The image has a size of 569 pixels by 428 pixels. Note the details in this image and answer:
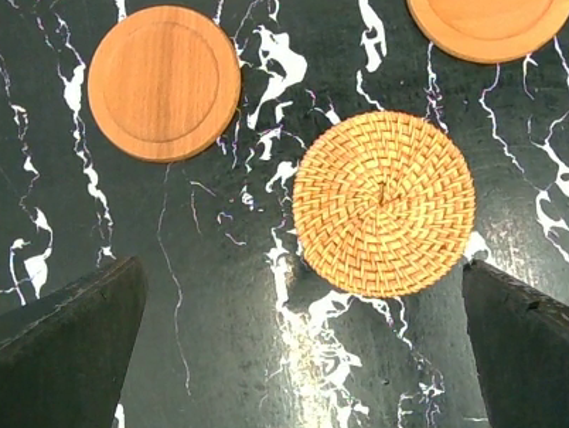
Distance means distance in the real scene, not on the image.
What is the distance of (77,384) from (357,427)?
218 mm

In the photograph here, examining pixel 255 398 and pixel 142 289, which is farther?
pixel 255 398

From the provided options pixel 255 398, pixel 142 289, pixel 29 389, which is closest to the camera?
pixel 29 389

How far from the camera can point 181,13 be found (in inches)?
12.36

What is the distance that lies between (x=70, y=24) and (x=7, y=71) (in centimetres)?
4.8

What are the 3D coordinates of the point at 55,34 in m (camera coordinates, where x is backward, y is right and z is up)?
(-0.334, -0.138, 0.108)

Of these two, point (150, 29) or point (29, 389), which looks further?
point (150, 29)

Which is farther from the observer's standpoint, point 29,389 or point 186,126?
point 186,126

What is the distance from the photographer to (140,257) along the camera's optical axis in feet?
1.05

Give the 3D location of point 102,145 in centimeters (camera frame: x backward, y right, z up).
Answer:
(-32.7, -10.6, 4.0)

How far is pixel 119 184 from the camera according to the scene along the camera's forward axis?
32.4 cm

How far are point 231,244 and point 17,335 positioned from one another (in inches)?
8.63

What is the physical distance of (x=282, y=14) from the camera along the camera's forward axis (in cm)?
31.2

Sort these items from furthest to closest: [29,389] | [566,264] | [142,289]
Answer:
[566,264] → [142,289] → [29,389]

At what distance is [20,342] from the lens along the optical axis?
9.1cm

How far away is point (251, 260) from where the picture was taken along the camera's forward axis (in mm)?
310

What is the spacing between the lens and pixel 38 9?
1.104 feet

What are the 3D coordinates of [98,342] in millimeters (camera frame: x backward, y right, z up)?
(-121, -40, -28)

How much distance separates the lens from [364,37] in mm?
303

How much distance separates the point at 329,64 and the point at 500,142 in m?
0.10

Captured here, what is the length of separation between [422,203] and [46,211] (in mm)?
218

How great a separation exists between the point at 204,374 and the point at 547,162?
21.9 cm

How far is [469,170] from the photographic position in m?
0.29
